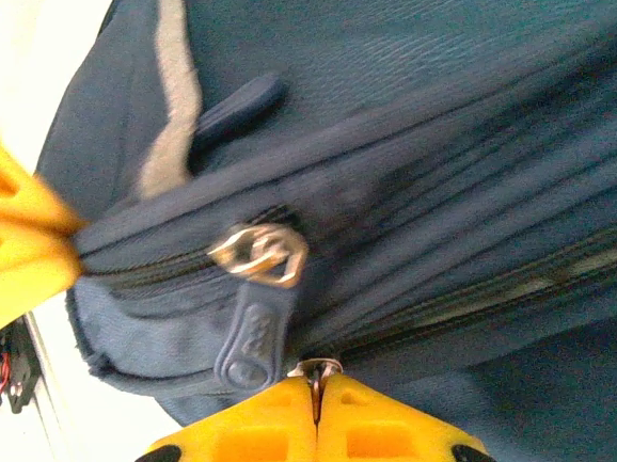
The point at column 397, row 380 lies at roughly 9.7 centimeters from the camera.
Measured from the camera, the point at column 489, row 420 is 9.8 centimeters away.
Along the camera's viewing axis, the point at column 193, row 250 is 7.9 centimeters out.
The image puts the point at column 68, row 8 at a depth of 49.5 centimeters.
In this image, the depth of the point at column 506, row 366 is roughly 9.4 centimeters.
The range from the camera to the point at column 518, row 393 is 9.4 centimeters.
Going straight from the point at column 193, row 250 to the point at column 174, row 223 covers 0.6 centimeters.
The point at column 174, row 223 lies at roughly 7.7 centimeters from the camera.
